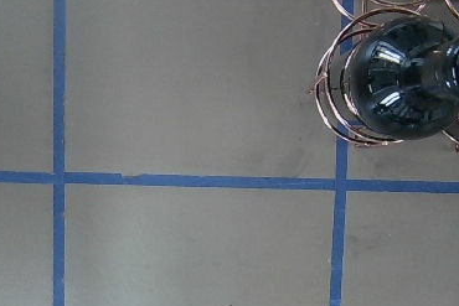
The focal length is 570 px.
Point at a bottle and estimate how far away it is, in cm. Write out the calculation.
Location: (411, 76)
Edge pixels: (392, 21), (455, 118)
Size in pixels = sqrt((455 - 392)**2 + (118 - 21)**2) = 116 px
True size ~ 6.6 cm
Distance from the camera = focal length * true size / size in pixels = 570 * 6.6 / 116 = 32.4 cm
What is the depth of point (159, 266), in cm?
50.1
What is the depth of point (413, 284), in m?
0.500
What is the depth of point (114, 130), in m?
0.489
